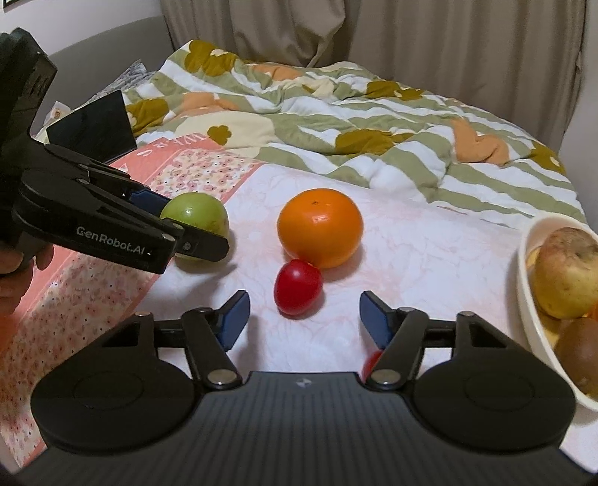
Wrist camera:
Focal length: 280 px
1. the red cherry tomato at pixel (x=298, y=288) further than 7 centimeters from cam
yes
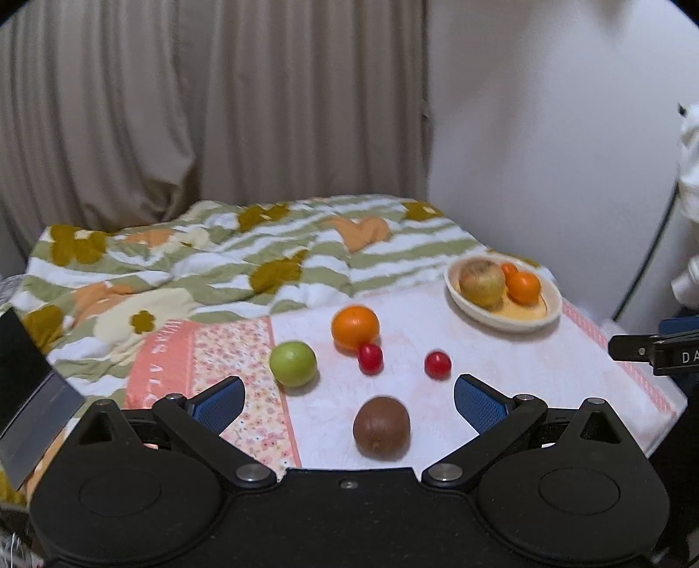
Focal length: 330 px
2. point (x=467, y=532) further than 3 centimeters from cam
yes
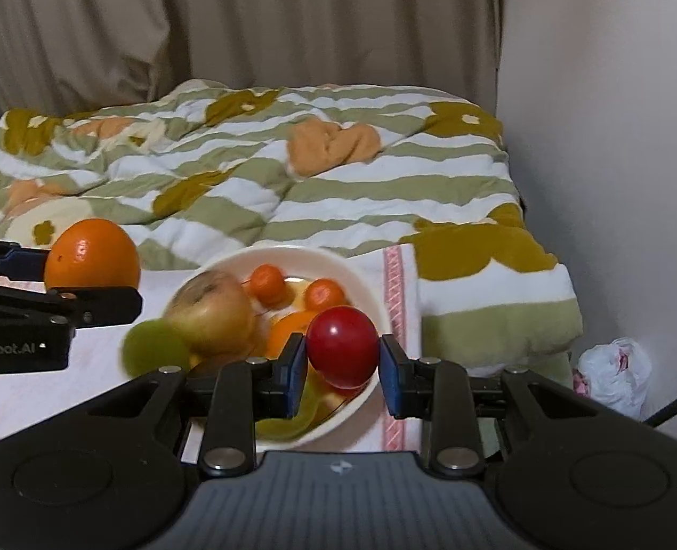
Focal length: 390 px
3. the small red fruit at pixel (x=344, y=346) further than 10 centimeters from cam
yes
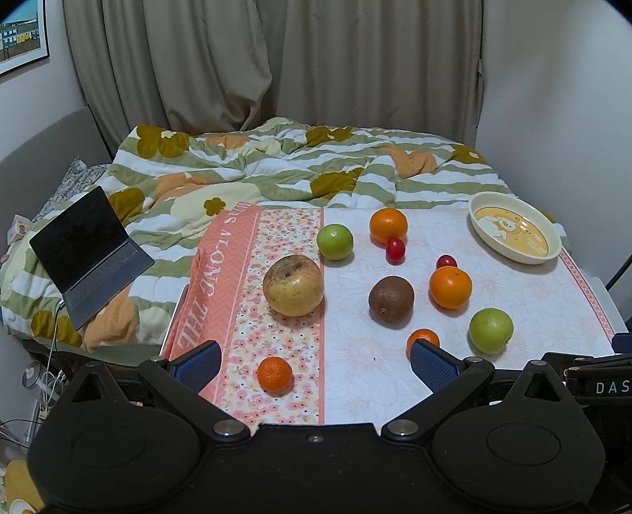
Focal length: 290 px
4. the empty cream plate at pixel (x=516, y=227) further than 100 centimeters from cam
no
